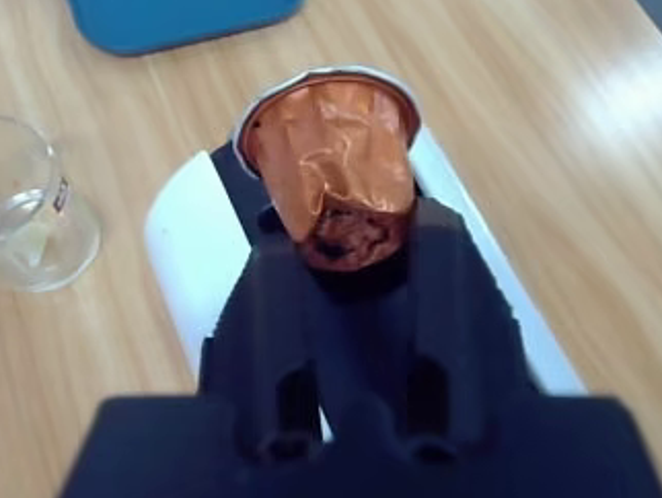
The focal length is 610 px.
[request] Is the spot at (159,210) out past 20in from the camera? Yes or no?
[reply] no
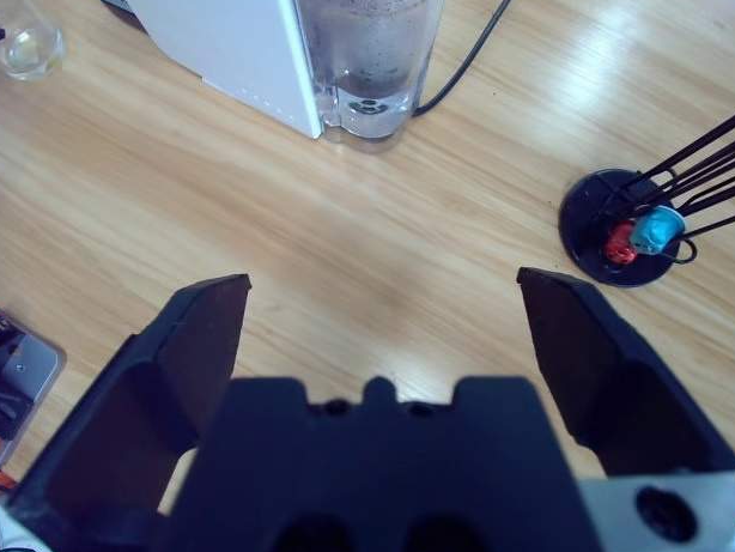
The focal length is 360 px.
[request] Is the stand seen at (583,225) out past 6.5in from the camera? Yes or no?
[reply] yes
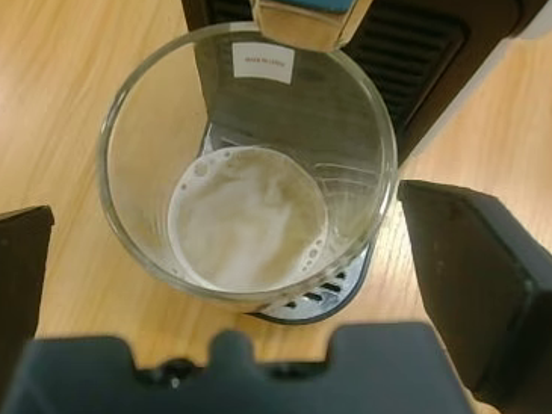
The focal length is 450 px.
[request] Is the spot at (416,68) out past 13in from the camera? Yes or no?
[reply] no
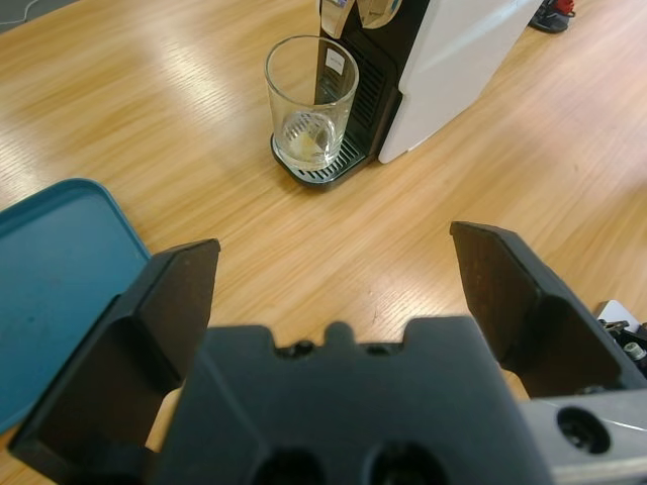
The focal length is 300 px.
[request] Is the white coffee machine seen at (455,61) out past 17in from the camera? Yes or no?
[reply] no
